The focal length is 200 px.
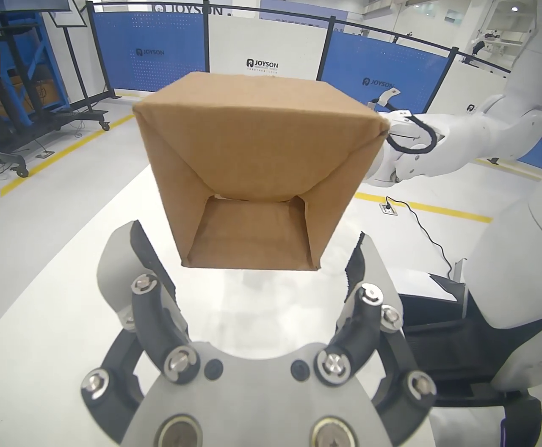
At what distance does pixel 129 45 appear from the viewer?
2.458 m

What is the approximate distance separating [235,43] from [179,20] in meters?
0.717

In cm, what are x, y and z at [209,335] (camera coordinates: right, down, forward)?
(-6.8, 15.1, 27.8)

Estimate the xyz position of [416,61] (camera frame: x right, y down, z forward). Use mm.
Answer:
(1822, -1925, 2156)

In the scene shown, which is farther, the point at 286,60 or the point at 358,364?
the point at 286,60

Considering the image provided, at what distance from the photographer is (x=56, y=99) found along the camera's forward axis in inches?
82.91

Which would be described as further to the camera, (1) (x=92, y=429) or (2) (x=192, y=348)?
(1) (x=92, y=429)

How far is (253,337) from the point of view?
0.934ft

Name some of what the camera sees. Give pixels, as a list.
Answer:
- carton [255, 161]

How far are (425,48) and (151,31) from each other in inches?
130.75

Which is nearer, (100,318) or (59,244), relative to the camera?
(100,318)

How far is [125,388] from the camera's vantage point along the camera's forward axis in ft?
0.205

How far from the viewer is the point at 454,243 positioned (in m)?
1.420

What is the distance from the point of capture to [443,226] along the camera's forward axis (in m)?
1.538

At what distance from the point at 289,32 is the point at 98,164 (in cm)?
244.7

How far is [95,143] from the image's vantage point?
1873mm

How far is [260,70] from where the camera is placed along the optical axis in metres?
2.498

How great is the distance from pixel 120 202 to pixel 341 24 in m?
3.022
